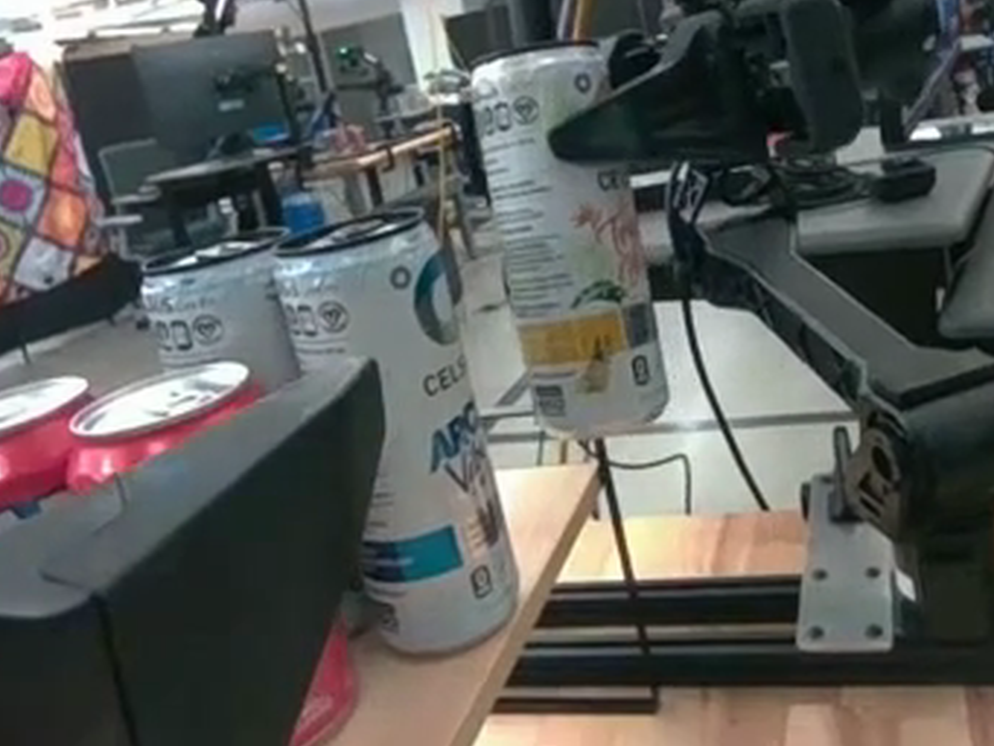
**Question:** Suppose wrapping paper unrolled sideways across the frame reached the tall can at (581, 298) first and the silver can at (211, 304) second. Which edge, right or left, did it start at?
**Answer:** right

**Question:** Numbering the items starting from the image's right edge, which gets number 1, the silver can at (211, 304) or the tall can at (581, 298)?
**Answer:** the tall can

